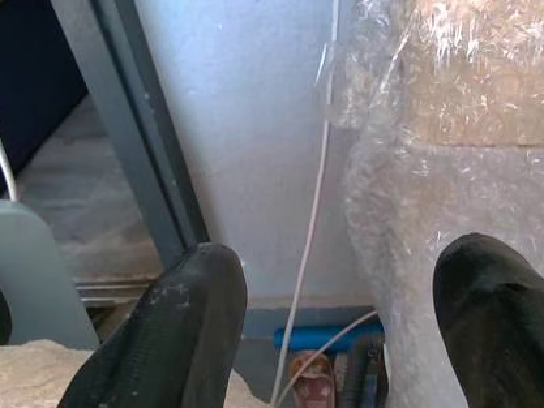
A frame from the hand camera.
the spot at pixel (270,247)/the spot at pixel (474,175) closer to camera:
The spot at pixel (474,175)
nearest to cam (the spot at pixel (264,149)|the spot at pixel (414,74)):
The spot at pixel (414,74)
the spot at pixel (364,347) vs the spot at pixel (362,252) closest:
The spot at pixel (362,252)
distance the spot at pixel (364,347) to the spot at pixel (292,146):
35.9 cm
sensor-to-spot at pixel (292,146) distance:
87.3 cm
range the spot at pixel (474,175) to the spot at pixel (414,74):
3.6 cm
